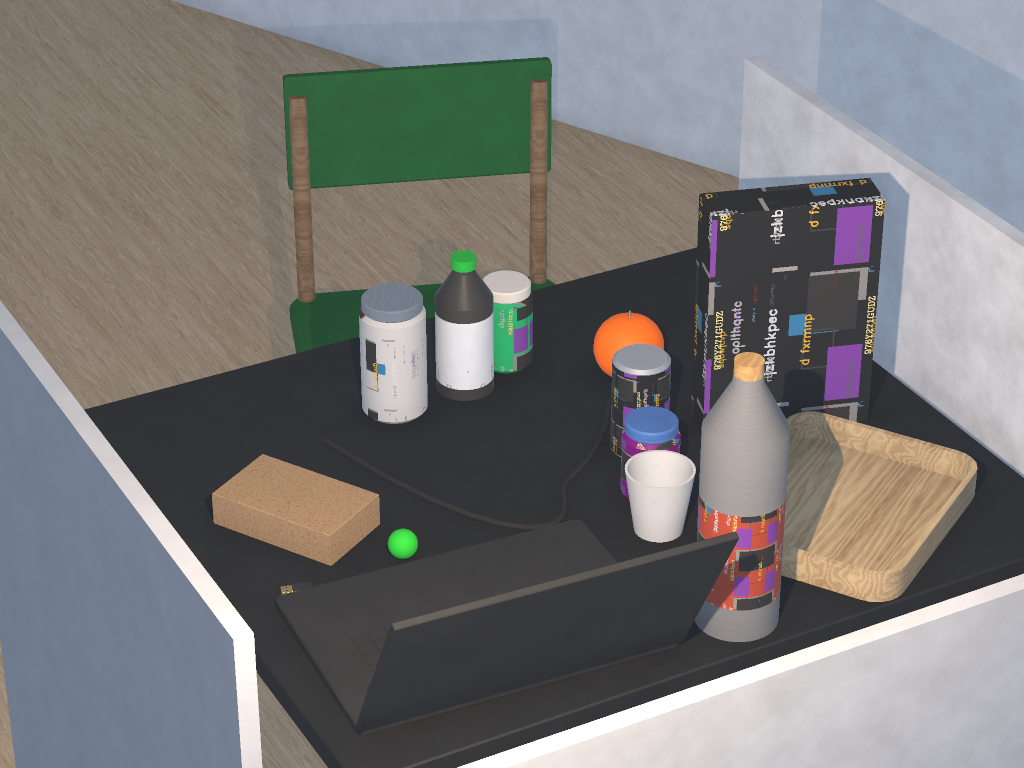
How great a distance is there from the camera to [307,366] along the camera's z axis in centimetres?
322.1

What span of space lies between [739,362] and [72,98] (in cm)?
370.4

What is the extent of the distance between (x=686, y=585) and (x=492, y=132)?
68.65 inches

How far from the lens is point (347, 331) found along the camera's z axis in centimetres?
424.6

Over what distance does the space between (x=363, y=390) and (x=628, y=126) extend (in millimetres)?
2830

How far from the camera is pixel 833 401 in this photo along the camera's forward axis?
3.089 metres

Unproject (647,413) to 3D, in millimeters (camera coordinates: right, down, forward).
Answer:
(149, 32, 2947)

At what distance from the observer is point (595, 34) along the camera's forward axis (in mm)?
5790

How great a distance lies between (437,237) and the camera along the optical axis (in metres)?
5.491

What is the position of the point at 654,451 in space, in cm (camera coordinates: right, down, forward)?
(15.5, 7.3, 291.5)

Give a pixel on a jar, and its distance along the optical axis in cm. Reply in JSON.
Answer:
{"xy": [393, 353], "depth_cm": 305.4}

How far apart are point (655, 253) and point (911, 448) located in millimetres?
2443

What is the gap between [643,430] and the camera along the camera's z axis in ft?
9.572

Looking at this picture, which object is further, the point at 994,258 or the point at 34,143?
the point at 34,143

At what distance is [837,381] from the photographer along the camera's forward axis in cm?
307.5

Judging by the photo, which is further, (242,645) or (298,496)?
(298,496)

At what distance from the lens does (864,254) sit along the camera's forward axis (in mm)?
2994

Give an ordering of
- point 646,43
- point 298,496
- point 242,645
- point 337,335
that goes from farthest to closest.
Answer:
point 646,43
point 337,335
point 298,496
point 242,645
